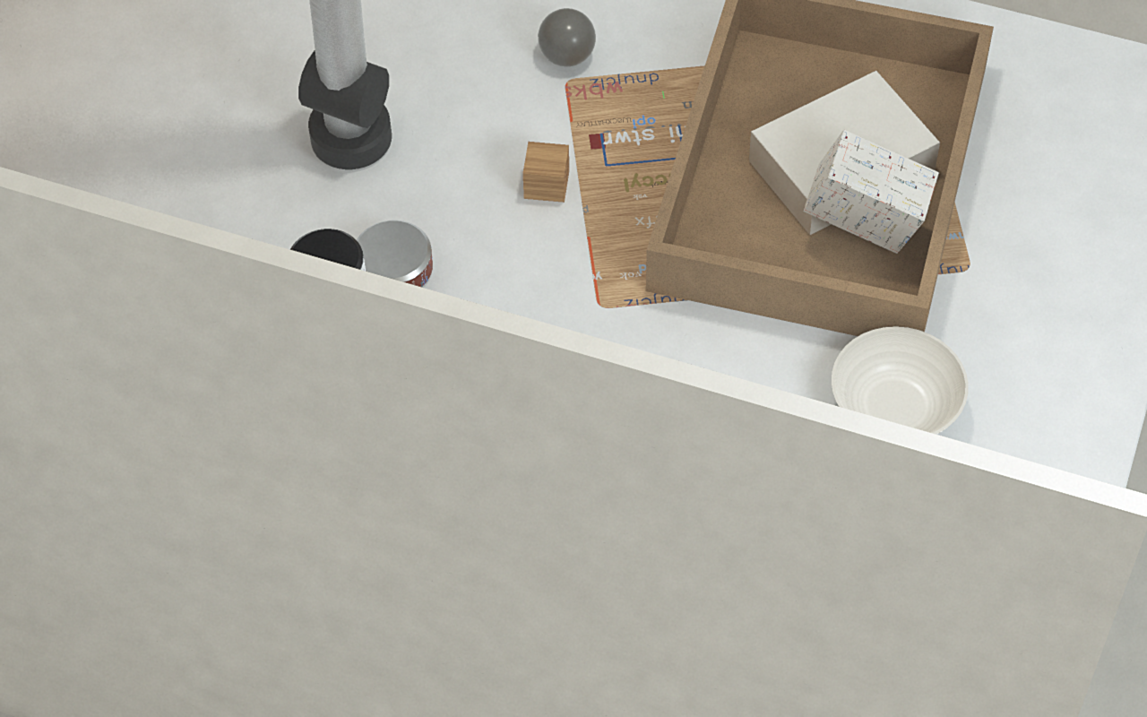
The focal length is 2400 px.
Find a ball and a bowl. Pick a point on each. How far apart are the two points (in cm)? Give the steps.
Ball: at (566, 37), depth ≈ 271.8 cm
Bowl: at (901, 378), depth ≈ 251.9 cm
Difference across the image ≈ 52.1 cm
Depth difference = 271.8 - 251.9 = 19.9 cm
Distance = √(difference across the image² + depth difference²) = √(52.1² + 19.9²) = 55.8 cm
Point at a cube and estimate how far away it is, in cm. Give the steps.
Position in the image: (546, 171)
Opposite edges: (543, 200), (548, 143)
Size in the image = √((548 - 543)² + (200 - 143)²) = 57 px
Real size ≈ 6.3 cm
Distance from the camera = focal length · real size / size in the image = 2400 · 6.3 / 57 = 265.3 cm
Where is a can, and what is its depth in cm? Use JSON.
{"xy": [397, 252], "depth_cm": 258.2}
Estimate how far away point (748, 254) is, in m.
2.61
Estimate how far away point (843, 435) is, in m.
2.01
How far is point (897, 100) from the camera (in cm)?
266.2
